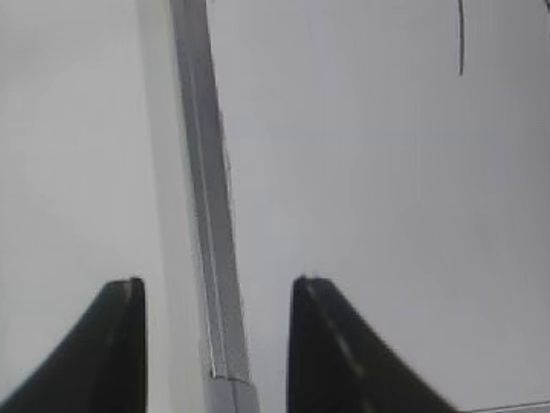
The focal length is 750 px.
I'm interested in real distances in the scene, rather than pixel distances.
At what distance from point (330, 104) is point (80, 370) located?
290 mm

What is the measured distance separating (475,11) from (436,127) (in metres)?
0.062

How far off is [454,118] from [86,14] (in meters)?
0.186

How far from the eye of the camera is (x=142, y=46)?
35.8cm

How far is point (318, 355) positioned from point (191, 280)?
0.851ft

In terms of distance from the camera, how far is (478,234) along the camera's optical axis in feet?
1.211

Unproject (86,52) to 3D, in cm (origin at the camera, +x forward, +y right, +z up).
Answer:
(35.5, -9.2, 7.4)

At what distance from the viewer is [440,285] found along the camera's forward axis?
1.198 ft

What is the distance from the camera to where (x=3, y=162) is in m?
0.346

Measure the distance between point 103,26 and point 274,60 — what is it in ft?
0.281

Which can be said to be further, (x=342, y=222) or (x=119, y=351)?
(x=342, y=222)

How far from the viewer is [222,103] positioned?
0.359m

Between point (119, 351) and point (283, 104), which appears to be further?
point (283, 104)

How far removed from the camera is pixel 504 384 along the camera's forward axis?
1.198 feet

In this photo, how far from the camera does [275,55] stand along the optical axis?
1.195ft

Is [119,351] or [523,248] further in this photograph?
[523,248]

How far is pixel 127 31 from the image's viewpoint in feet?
1.173

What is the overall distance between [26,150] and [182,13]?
0.101m

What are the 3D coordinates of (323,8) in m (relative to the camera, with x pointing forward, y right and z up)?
(0.369, 0.024, 0.098)

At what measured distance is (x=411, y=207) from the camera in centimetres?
36.6

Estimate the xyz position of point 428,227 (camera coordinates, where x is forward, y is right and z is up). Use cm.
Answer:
(36.7, 7.2, -0.9)
